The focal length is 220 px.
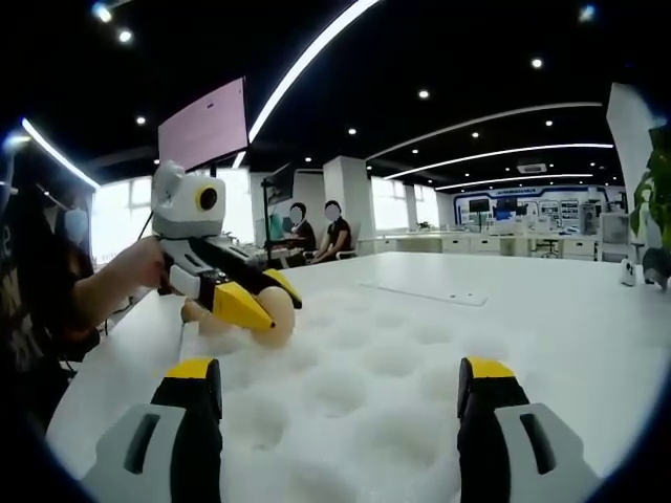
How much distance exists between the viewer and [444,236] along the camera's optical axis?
105.35 inches

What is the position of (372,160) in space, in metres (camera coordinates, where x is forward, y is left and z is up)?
(5.012, -0.827, 2.416)

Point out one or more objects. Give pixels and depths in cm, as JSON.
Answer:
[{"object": "pink screen", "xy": [203, 123], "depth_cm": 72.5}, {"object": "white dimpled egg tray", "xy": [388, 388], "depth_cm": 11.5}]

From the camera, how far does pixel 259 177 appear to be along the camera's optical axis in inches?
188.10

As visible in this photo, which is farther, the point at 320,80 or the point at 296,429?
the point at 320,80

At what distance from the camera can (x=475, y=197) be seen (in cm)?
573.9

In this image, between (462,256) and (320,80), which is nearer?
(462,256)

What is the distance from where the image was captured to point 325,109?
2.882m

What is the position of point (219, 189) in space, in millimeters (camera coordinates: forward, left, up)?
(199, 124, 73)

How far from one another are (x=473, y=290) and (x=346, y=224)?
7.334 feet

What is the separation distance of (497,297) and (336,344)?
308 millimetres

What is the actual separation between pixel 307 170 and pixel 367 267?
5030mm

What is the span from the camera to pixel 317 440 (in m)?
0.078

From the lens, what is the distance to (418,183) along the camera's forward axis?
19.805 feet

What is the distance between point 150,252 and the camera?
173 millimetres

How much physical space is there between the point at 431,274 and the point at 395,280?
0.374ft

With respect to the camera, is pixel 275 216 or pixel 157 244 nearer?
pixel 157 244

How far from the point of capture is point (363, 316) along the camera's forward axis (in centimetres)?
24.2
